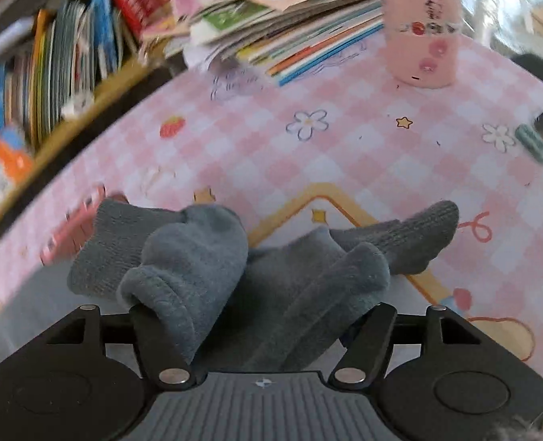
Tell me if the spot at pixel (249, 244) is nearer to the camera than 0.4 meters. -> yep
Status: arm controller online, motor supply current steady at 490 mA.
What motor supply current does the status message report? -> 490 mA
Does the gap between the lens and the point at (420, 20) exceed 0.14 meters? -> yep
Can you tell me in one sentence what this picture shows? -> A crumpled grey piece of fabric lies on a pink patterned surface in front of a black gripper, with a row of books or papers and a pink container behind it.
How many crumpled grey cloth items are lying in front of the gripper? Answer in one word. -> One
